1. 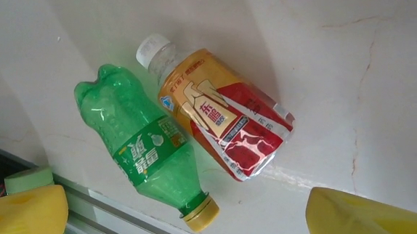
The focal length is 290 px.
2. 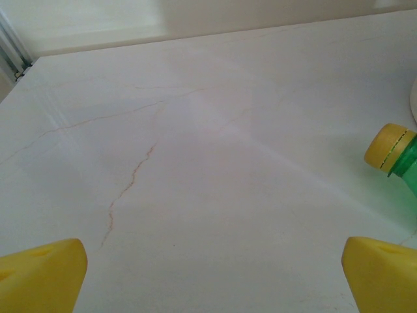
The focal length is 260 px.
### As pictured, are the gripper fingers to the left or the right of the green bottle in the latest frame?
left

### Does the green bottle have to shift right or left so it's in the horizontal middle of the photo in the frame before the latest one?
right

